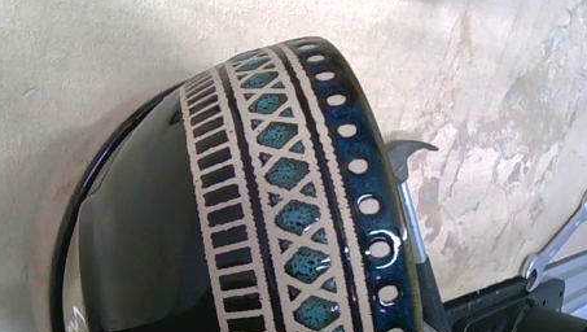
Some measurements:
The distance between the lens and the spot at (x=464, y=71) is 38.7 centimetres.
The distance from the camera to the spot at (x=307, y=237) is 9.3 centimetres.
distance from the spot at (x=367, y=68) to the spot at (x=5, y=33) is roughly 18.6 centimetres
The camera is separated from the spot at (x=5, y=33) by 18.9 centimetres.
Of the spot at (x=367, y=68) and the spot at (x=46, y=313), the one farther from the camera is the spot at (x=367, y=68).
